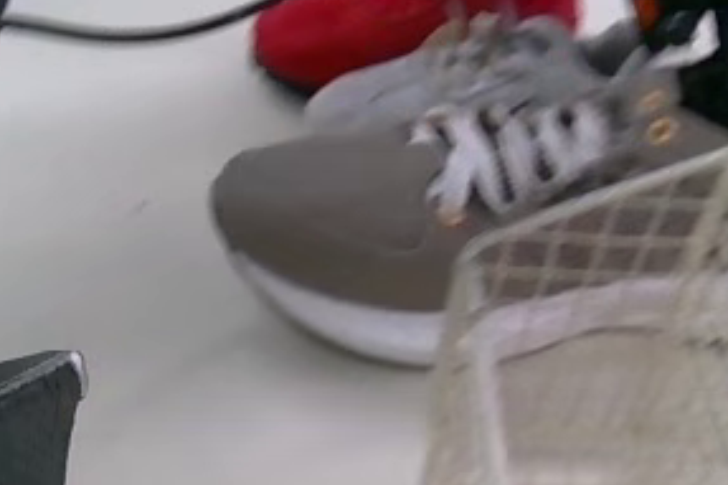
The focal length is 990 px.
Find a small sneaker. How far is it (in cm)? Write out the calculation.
Location: (506, 64)
Opposite edges: (326, 87), (638, 43)
Size in pixels = sqrt((638 - 326)^2 + (87 - 43)^2) = 315 px
Actual size: about 13.1 cm
Distance from the camera = focal length * actual size / size in pixels = 990 * 13.1 / 315 = 41.2 cm
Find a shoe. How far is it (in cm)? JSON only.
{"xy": [320, 34], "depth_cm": 46.4}
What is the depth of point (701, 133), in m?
0.325
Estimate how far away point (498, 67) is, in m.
0.382
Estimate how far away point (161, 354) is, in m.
0.349
